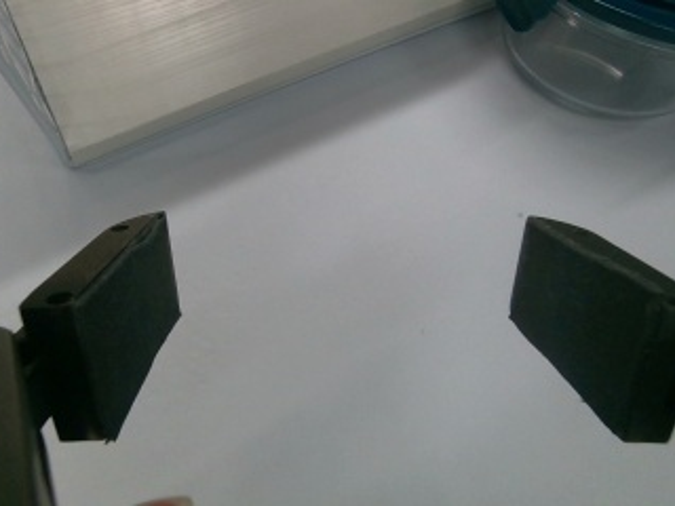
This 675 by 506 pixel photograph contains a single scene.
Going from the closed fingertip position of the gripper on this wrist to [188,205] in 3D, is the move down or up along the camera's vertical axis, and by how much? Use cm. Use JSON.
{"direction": "up", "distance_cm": 3.0}

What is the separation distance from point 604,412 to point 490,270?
0.448ft

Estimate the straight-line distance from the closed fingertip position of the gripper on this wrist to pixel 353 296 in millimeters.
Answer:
93

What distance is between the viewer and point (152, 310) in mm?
93

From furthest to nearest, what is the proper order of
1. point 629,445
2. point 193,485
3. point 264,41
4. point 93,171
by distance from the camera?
point 264,41, point 93,171, point 629,445, point 193,485

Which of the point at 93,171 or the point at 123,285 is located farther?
the point at 93,171

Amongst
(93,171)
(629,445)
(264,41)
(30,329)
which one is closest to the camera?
(30,329)

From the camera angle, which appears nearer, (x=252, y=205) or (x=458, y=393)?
(x=458, y=393)

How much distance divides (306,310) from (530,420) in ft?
0.33

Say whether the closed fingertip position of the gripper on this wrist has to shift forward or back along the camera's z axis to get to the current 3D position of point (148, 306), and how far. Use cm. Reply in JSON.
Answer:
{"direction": "back", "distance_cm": 2.2}

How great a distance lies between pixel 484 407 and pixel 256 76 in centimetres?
19.8

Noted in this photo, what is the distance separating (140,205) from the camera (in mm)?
218

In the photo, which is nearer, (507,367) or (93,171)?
(507,367)

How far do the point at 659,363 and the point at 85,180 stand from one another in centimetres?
23.8

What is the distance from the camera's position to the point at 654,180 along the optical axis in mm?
249

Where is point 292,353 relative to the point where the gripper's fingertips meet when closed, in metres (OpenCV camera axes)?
(-0.024, 0.036, 0.078)

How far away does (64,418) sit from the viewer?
7.2 cm

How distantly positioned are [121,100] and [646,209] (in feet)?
0.91

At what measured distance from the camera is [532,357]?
19.9 cm

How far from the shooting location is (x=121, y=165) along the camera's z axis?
0.23m

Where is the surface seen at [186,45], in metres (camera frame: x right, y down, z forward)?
(-0.086, -0.119, 0.255)

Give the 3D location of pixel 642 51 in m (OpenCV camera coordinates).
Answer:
(0.137, -0.091, 0.212)

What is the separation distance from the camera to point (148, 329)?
0.09 metres

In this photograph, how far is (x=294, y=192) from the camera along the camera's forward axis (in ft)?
0.75

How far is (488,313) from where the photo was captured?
207mm

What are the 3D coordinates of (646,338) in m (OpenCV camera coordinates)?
(0.049, 0.014, 0.075)

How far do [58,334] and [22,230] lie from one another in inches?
6.93
